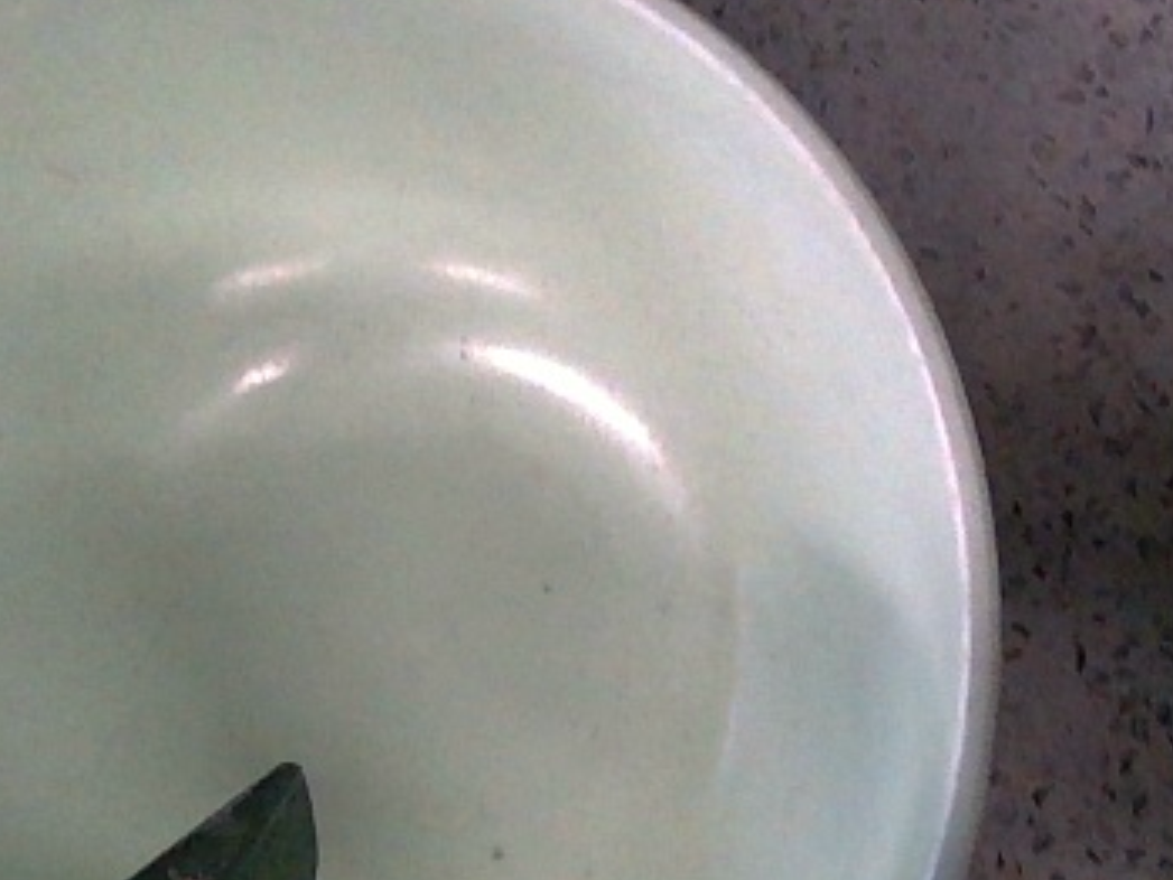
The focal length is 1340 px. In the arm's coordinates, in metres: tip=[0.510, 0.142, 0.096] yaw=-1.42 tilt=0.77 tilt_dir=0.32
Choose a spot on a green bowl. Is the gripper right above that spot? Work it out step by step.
Green bowl: pixel (284, 327)
Going straight down, the gripper lands at: (839, 804)
Error right in the image ≈ -0.069 m
Error up in the image ≈ 0.056 m
Image right, in the arm's axes = (cos(yaw), sin(yaw)) = (cos(-1.42), sin(-1.42)) = (0.150, -0.989)
Image up, in the arm's axes = (-sin(yaw), cos(yaw)) = (0.989, 0.150)
Move = error right · image right + error up · image up = -0.069 · (0.150, -0.989) + 0.056 · (0.989, 0.150) = (0.045, 0.077) m
Goal = tip + move = (0.510, 0.142) + (0.045, 0.077) = (0.555, 0.219) m
Distance to move = √(0.045² + 0.077²) = 0.089 m
Lined up (within 0.02 m)? 0.089 ≥ 0.02, so no
